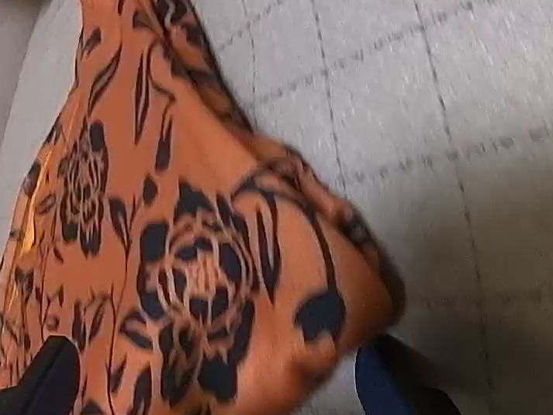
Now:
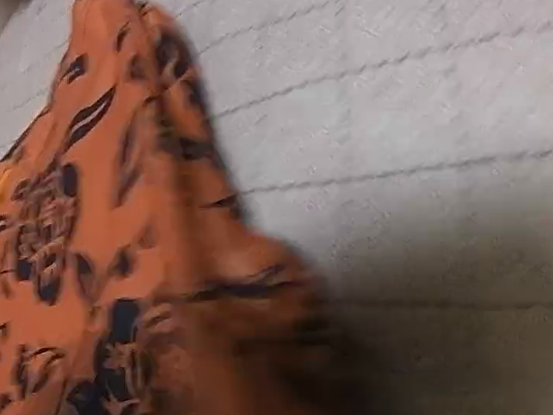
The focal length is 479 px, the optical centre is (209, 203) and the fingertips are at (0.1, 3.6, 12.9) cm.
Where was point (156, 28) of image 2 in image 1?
out of view
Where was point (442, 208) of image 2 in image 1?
[412, 69]
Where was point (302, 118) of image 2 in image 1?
[283, 28]
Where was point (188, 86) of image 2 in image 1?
[187, 29]
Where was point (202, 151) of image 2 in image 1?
[207, 79]
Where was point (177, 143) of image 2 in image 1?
[183, 73]
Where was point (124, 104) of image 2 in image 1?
[132, 54]
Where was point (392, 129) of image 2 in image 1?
[358, 13]
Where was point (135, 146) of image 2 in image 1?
[144, 84]
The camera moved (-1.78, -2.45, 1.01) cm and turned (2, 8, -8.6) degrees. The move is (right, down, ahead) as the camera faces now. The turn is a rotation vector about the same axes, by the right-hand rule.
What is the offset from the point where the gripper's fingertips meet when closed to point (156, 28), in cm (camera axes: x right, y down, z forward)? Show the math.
Match in image 1: out of view, so can't triangulate
Depth by eye ≈ 20.4 cm
Right of the camera ≈ -2.4 cm
Down from the camera ≈ -7.9 cm
From the fingertips = (right, down, depth) - fingertips = (-2.4, -7.9, 20.4) - (0.1, 3.6, 12.9) = (-2.5, -11.5, 7.5) cm
If I closed now, would that point be between the fingertips? no
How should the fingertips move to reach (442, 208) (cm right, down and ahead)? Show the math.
Match in image 1: (412, 69)
Lens distortion: noticeable, but triangulation still works here
With the camera's turn undone = (412, 69) rotated by (-2, -8, 8.6) degrees = (351, 118)
Disparity in x = 351 - 442 = -91 px
Pixels from centre = 351 - 209 = 142 px
Depth = (focal length · move right - pixels from centre · move ahead) / disparity = (479 · (-1.78) - 142 · 1.01) / (-91) = (-852.62 - 143.42) / (-91) = -996.04 / (-91) = 10.9 cm
Right of the camera ≈ 5.8 cm
Down from the camera ≈ 0.1 cm
From the fingertips = (right, down, depth) - fingertips = (5.8, 0.1, 10.9) - (0.1, 3.6, 12.9) = (5.7, -3.5, -2.0) cm
If I closed now, would that point be between the fingertips? no
